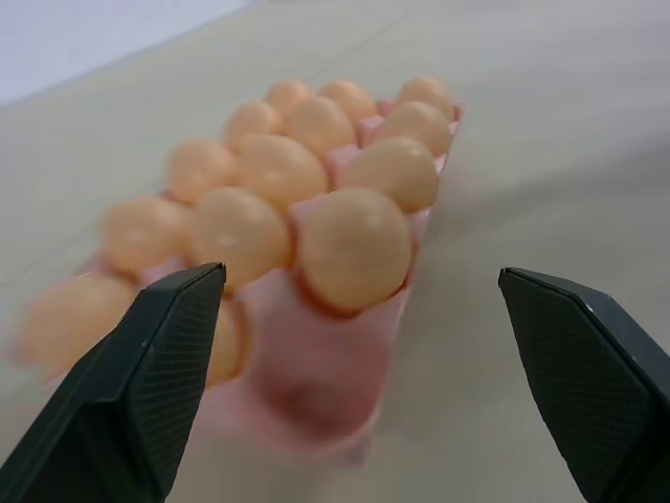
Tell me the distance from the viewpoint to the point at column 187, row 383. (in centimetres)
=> That's 7.7 centimetres.
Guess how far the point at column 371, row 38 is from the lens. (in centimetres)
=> Around 51.1 centimetres.
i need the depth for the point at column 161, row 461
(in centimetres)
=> Somewhere near 6.7 centimetres.
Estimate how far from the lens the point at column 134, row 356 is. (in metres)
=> The point at column 134, row 356 sits about 0.061 metres away.
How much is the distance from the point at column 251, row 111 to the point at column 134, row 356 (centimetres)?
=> Straight line: 16.7 centimetres.
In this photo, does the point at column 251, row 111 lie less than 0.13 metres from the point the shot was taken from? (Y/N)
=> N
